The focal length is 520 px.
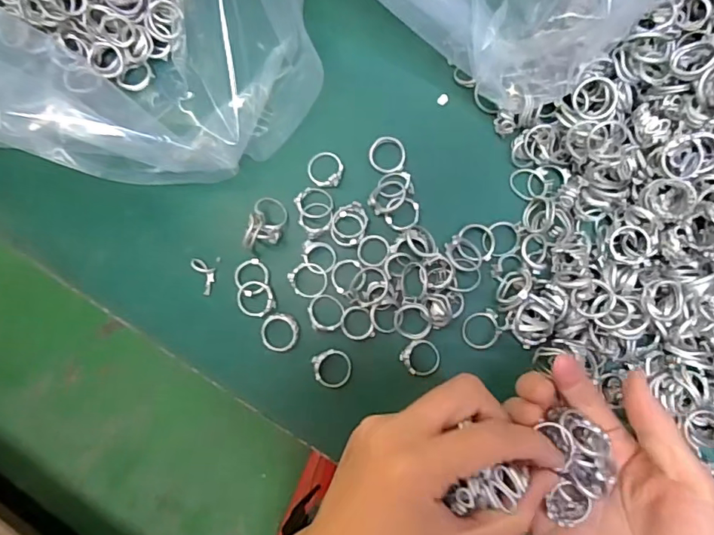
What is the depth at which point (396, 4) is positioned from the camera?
26.5 cm

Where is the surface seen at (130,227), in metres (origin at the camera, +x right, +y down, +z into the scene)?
(-0.141, -0.025, 0.326)

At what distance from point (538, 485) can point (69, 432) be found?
1101mm

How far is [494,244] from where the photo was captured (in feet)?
0.999

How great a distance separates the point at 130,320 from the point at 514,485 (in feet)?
0.789

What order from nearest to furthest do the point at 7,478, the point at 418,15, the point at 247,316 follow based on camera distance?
the point at 418,15 → the point at 247,316 → the point at 7,478

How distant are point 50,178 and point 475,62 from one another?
0.857 feet

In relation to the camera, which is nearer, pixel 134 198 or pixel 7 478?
pixel 134 198

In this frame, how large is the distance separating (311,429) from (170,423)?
0.869m

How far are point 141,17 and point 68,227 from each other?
13.8cm

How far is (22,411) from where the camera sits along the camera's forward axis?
41.51 inches

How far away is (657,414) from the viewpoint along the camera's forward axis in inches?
9.29

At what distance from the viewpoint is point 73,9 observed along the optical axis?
0.316 metres

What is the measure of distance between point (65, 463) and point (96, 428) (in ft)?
0.271

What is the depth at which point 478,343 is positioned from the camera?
0.302 meters

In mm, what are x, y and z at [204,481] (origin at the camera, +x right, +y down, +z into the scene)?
(-302, 424, 1034)

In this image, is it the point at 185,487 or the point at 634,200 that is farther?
the point at 185,487

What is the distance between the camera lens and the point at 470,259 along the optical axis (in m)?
0.303

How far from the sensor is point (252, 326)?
31.3 cm

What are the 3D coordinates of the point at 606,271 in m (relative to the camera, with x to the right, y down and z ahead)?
(0.137, 0.002, 0.286)

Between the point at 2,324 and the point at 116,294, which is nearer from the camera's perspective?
the point at 116,294

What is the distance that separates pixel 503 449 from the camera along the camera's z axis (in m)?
0.206

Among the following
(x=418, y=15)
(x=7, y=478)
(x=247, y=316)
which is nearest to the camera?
(x=418, y=15)
